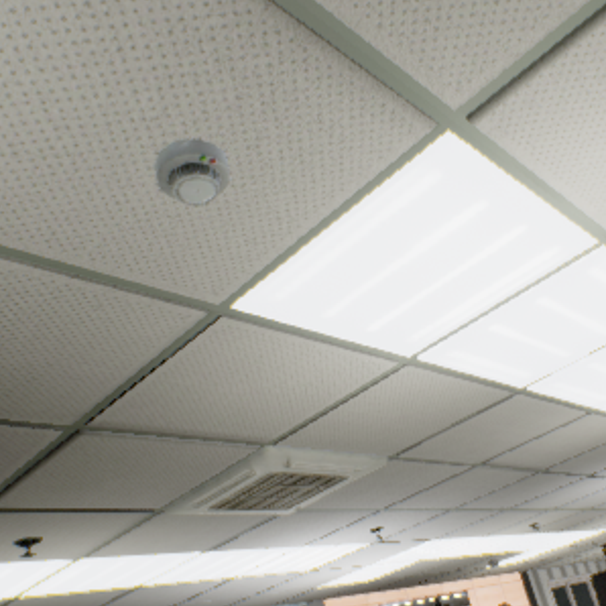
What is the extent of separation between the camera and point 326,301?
230cm

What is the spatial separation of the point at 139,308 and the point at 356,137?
3.01 feet

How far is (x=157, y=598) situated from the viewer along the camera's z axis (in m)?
6.50

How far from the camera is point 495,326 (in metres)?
2.72

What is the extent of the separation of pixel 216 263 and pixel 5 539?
9.07 feet

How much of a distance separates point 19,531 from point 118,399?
5.55 feet

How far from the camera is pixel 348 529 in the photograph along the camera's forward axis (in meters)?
5.68

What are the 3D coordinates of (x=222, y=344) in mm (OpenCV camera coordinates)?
(-271, 155, 2432)

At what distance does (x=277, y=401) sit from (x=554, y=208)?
1.50 metres

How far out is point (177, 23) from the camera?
1320 mm

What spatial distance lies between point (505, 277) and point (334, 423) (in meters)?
1.35

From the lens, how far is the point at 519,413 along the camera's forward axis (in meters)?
3.84

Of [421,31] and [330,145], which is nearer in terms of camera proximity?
[421,31]

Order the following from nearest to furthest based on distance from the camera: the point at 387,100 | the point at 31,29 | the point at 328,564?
the point at 31,29 < the point at 387,100 < the point at 328,564

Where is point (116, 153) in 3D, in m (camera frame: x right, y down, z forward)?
(-0.41, -0.34, 1.58)

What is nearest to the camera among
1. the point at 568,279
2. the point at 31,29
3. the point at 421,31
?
the point at 31,29

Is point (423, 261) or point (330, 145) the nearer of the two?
point (330, 145)

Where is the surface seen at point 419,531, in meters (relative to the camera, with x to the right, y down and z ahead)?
(1.24, 2.36, 6.53)

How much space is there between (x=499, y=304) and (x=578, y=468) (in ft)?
12.3

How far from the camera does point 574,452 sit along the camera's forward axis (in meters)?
5.01

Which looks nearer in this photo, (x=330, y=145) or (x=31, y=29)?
(x=31, y=29)

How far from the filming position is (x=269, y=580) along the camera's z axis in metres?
7.04

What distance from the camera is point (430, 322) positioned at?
2.58m
